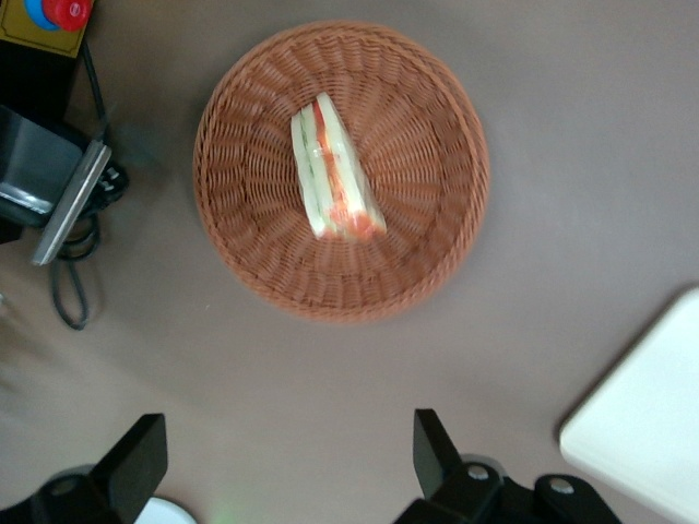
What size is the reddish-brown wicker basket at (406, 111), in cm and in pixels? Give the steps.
True size ≈ 29.4 cm
Edge pixels: (341, 21), (341, 321)
Size in pixels = 321 - 21 = 300 px
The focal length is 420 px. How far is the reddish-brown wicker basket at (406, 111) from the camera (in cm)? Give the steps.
Distance = focal length · true size / size in pixels = 420 · 29.4 / 300 = 41.2 cm
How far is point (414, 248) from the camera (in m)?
0.472
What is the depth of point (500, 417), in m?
0.541
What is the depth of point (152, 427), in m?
0.131
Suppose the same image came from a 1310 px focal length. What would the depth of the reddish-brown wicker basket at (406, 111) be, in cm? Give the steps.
Distance = focal length · true size / size in pixels = 1310 · 29.4 / 300 = 128.4 cm
